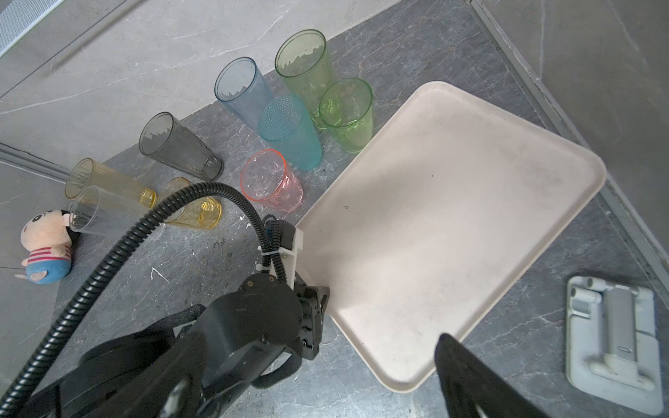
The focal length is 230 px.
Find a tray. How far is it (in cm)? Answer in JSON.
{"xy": [463, 189], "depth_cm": 34.4}
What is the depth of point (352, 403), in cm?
31.5
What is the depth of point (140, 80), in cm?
56.2
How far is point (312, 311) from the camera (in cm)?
26.7
